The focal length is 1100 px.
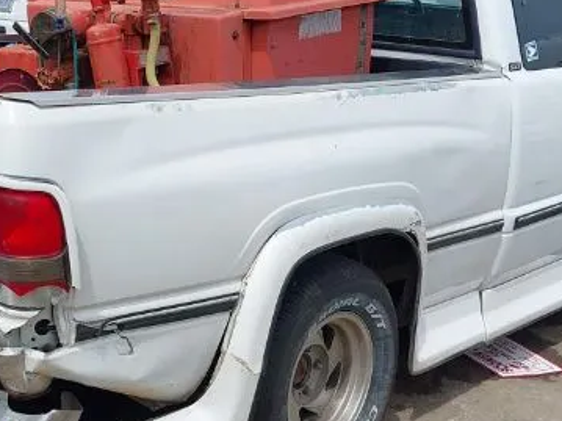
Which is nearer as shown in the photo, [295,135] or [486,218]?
[295,135]

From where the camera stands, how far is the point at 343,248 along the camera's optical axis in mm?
3696

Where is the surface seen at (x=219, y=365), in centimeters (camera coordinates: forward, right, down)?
(316, -18, 44)

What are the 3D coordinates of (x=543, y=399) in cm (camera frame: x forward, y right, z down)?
(474, 109, 79)

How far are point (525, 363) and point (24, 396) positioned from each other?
2835 millimetres

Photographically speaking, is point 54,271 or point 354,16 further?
point 354,16

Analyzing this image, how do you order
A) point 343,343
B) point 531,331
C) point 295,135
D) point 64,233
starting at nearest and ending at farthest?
1. point 64,233
2. point 295,135
3. point 343,343
4. point 531,331

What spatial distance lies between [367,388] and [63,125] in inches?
66.6

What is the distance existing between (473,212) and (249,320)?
1312mm

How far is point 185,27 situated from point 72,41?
0.39 metres

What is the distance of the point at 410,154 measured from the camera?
3709mm

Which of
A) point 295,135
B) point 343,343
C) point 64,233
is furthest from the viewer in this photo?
point 343,343

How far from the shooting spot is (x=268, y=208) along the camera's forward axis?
3160mm

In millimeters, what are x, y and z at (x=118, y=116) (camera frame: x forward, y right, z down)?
(2744, -410, -237)

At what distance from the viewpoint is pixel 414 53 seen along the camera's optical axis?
4.62 metres

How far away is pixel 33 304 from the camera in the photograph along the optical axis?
8.83ft

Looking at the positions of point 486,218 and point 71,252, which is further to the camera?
point 486,218

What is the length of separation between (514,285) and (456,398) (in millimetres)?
526

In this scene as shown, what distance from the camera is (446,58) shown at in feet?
14.7

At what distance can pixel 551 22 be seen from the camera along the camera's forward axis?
15.3 ft

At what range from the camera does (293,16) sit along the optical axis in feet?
12.6

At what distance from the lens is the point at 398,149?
365 cm

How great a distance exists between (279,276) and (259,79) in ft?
2.98
